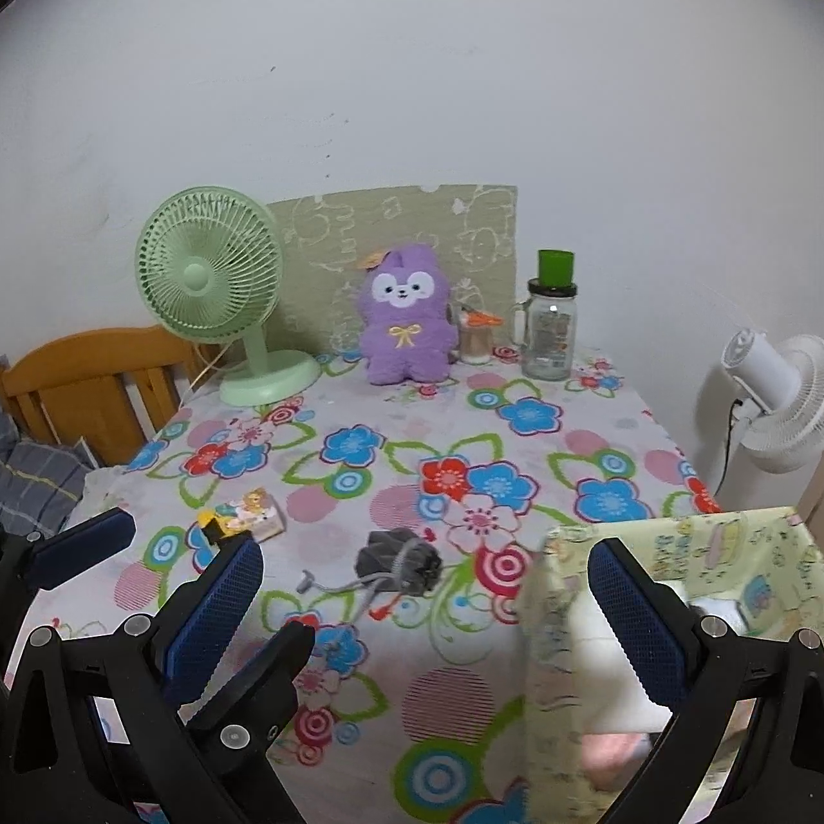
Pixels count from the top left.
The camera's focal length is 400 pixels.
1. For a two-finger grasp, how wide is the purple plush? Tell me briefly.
The real width of the purple plush is roughly 12.4cm.
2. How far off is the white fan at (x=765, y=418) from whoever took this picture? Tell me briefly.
The white fan at (x=765, y=418) lies at roughly 54.4cm from the camera.
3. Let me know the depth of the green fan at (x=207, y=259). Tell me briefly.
Relative to the camera, the green fan at (x=207, y=259) sits at a depth of 39.5cm.
